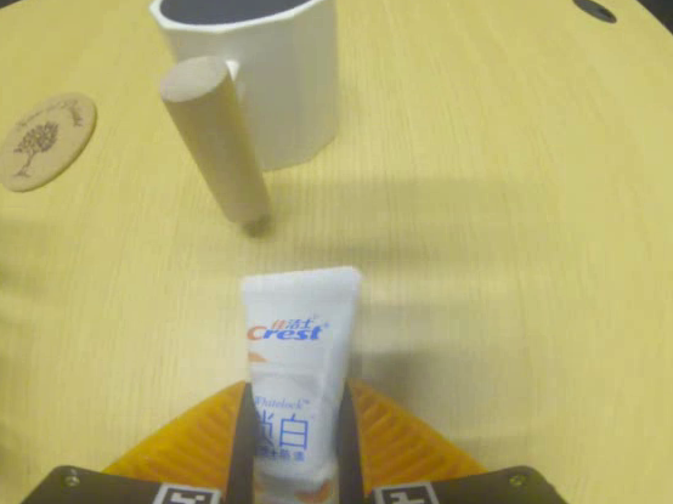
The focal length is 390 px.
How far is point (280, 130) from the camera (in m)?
0.177
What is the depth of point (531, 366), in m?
0.145
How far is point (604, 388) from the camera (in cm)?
13.2
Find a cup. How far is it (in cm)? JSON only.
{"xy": [258, 62], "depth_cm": 13.5}
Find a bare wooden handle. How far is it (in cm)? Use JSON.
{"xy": [216, 137], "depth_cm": 11.9}
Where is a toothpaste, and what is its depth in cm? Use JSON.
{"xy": [294, 358], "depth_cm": 12.2}
